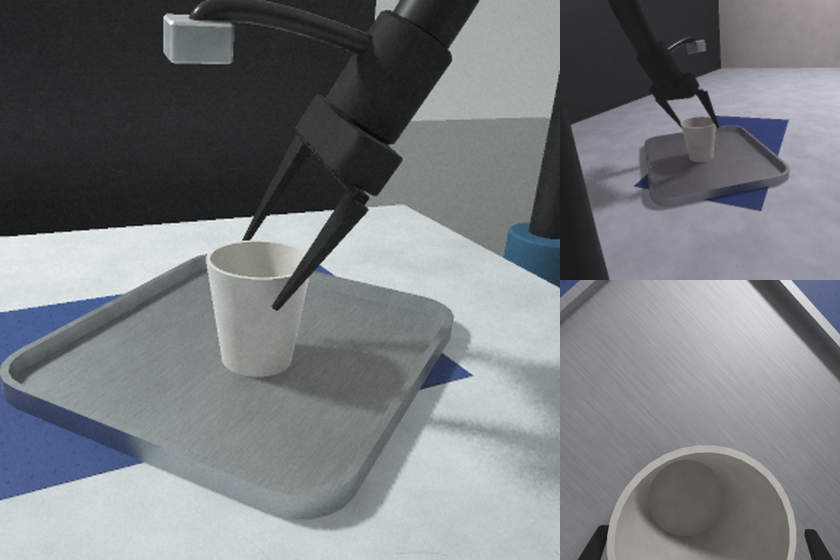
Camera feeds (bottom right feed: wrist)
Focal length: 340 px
From the lens, the tray at pixel (690, 387) is about 23 centimetres away.
The camera's distance to the cup at pixel (703, 510) comes out to 23 centimetres.
Judging by eye, the spot at (735, 523) is 20 centimetres from the camera.
